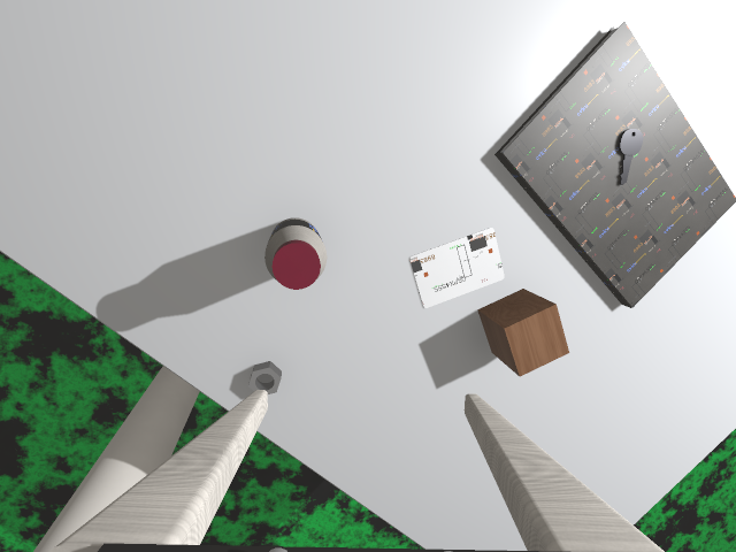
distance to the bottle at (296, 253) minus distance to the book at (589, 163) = -4.5 inches
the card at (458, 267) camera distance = 14.7 inches
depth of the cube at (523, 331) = 13.5 inches
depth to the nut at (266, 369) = 13.7 inches
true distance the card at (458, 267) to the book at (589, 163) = 5.9 inches
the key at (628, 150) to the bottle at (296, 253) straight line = 12.7 inches
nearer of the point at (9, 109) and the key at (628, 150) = the point at (9, 109)
